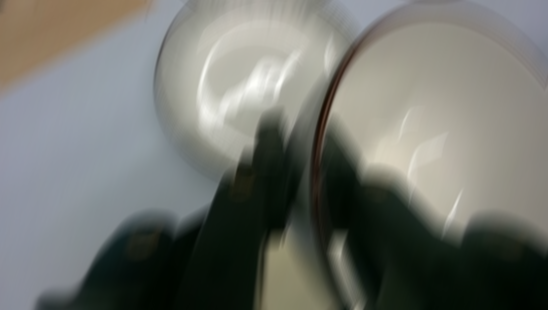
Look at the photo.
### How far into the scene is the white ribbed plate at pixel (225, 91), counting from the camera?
25.7 cm

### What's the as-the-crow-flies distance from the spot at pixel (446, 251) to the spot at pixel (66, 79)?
30.3 cm

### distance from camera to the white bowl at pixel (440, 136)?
13.4 cm

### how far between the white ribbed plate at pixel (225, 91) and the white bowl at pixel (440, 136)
18.2 cm

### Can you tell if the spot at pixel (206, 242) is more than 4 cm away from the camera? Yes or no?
yes

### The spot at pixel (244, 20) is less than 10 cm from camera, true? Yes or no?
no

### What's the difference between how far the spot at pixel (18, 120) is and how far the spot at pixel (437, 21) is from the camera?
13.2 cm

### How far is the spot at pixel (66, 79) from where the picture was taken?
24.6 cm

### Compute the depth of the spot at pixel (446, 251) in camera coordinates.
5.1 cm

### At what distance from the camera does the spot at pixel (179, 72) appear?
24.1 cm

